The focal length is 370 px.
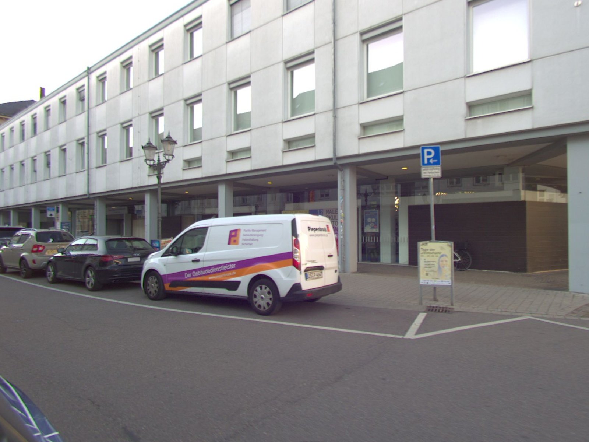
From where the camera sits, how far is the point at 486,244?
11.6m

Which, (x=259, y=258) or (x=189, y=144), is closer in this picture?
(x=259, y=258)

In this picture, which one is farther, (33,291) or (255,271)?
(33,291)

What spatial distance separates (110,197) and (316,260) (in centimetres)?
2103

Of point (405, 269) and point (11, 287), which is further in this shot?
point (405, 269)

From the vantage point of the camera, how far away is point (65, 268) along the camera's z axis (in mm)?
10510

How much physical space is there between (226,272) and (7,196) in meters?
39.3

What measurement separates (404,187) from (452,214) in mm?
5429

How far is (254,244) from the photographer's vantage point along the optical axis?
6766 mm

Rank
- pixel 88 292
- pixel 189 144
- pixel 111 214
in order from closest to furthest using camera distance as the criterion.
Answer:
pixel 88 292 → pixel 189 144 → pixel 111 214

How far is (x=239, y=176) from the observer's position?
15.0m

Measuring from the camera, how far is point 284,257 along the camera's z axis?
6.37 meters

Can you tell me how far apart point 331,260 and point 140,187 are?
1604 cm

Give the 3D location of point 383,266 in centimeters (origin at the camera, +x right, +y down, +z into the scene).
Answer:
(338, 167, 1370)

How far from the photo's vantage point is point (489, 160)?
1076 cm

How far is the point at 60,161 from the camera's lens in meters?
27.9

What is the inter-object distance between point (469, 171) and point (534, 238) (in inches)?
117

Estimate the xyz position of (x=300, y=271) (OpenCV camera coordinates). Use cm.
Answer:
(11, 83, 627)

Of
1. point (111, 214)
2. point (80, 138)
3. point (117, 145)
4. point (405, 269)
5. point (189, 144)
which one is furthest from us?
point (111, 214)

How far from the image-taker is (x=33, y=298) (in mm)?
8747

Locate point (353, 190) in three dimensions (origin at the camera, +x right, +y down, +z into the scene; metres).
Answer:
(1.99, -0.98, 12.08)

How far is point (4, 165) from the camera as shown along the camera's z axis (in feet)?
122

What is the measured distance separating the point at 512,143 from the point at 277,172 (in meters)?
7.83
